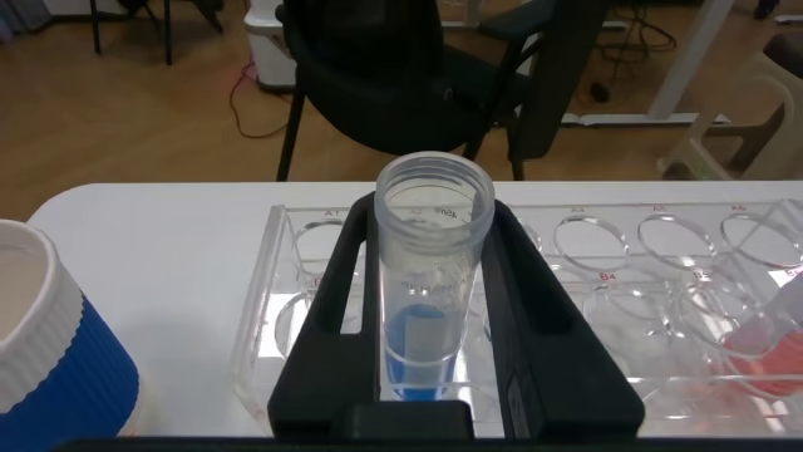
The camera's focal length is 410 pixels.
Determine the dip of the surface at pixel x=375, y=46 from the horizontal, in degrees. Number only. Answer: 89
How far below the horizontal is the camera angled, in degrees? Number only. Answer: 47
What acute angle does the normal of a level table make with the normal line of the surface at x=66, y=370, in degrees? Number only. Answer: 82
